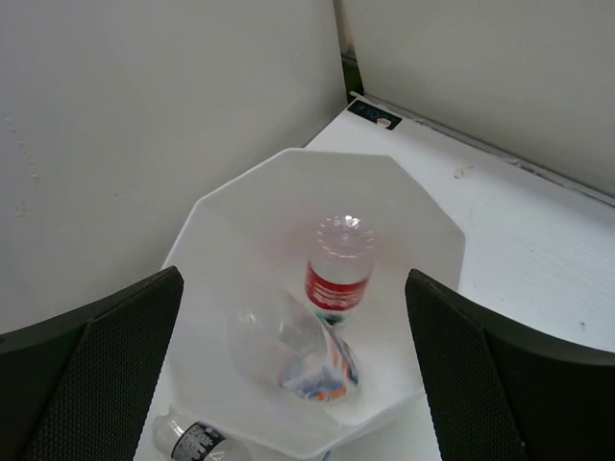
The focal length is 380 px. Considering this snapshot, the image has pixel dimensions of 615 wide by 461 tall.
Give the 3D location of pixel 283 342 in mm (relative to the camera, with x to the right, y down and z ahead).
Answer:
(-23, 100, 356)

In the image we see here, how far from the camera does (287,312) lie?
36.8 centimetres

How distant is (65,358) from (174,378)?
176 mm

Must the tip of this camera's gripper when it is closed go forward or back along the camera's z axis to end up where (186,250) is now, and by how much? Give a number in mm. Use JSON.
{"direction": "forward", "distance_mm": 151}

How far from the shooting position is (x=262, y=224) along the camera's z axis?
0.344m

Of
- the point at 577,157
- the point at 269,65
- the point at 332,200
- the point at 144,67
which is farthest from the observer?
the point at 269,65

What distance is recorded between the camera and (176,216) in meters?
0.644

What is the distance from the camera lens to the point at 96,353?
9.2 centimetres

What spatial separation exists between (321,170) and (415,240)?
0.312 feet

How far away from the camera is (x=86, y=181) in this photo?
503 millimetres

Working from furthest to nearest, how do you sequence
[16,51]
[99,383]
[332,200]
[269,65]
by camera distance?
[269,65] → [16,51] → [332,200] → [99,383]

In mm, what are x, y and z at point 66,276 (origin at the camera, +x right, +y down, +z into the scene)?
(-364, 60, 562)

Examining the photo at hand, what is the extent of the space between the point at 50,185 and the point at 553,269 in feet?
2.146

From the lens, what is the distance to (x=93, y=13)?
1.331ft

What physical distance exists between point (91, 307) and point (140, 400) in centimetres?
3.5

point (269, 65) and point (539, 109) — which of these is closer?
point (539, 109)

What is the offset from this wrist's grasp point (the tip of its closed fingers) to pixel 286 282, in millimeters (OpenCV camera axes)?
(-15, 31, 239)

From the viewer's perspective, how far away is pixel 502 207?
1.779 ft

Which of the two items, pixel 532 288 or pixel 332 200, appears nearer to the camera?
pixel 332 200

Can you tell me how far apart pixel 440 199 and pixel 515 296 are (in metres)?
0.179

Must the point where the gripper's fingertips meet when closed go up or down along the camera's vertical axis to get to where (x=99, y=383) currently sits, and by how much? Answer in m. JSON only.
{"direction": "down", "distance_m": 0.020}

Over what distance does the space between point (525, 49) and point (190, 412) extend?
519mm

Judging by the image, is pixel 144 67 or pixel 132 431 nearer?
pixel 132 431

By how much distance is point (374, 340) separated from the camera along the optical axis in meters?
0.498

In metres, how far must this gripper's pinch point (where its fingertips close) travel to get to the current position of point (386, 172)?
0.164

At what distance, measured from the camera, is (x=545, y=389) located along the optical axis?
0.062 m

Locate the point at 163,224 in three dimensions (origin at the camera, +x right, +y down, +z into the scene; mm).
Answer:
(-244, -20, 636)
